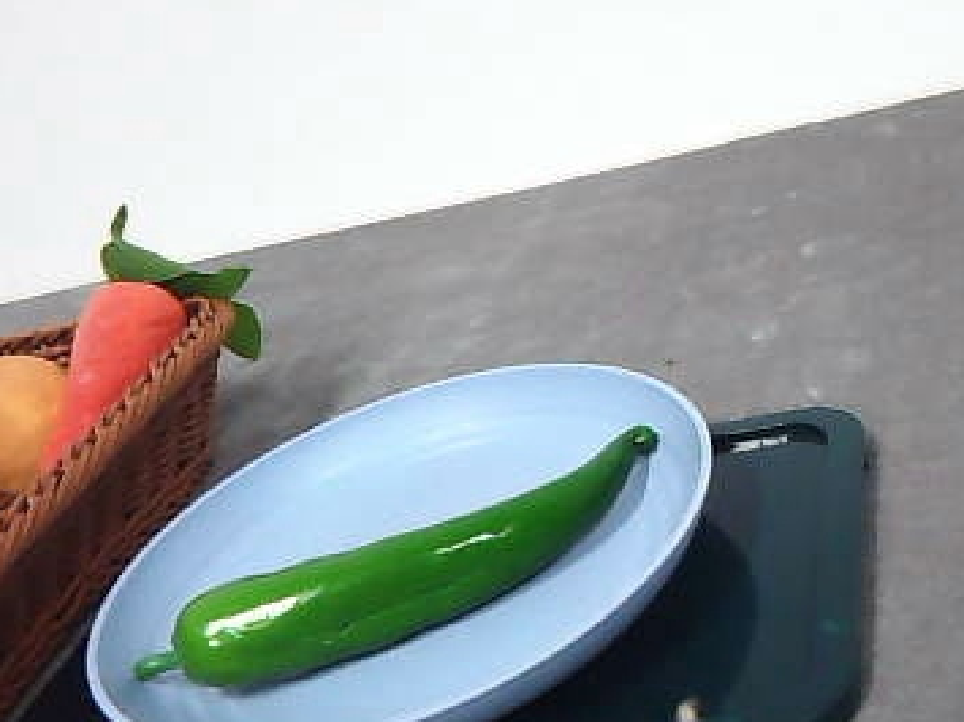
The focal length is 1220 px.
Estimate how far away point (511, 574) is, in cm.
36.3
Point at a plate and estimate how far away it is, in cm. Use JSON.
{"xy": [416, 457], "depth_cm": 44.5}
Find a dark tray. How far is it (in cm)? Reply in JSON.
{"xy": [756, 628], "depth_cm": 33.3}
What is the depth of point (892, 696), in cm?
30.3
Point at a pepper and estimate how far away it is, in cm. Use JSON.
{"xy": [308, 614], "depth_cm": 34.8}
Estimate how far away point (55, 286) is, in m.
0.82
